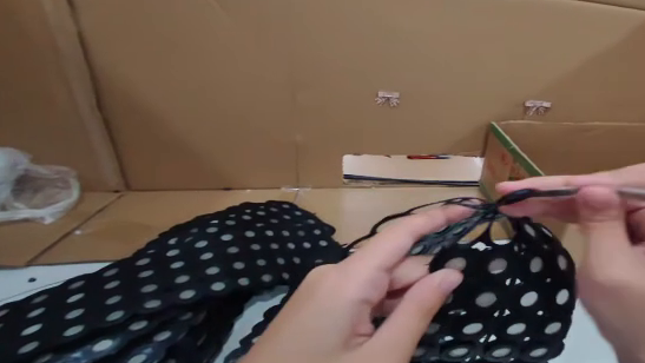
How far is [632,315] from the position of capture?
13.3 cm

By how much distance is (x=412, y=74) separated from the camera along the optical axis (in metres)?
0.534

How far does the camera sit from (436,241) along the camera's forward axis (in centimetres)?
17.9

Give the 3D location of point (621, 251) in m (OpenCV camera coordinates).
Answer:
(0.117, 0.042, 0.132)

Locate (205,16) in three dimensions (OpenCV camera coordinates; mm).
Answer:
(-137, -263, 504)

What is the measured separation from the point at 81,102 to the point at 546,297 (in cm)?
62.4

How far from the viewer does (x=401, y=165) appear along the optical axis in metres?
0.763

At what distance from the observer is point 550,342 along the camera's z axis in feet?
0.661

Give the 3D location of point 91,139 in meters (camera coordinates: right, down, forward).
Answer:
(-0.283, -0.082, 0.650)

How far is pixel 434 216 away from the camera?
0.596 ft

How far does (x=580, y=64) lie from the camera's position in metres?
0.493

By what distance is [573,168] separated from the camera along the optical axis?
60.0 cm

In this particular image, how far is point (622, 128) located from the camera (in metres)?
0.539
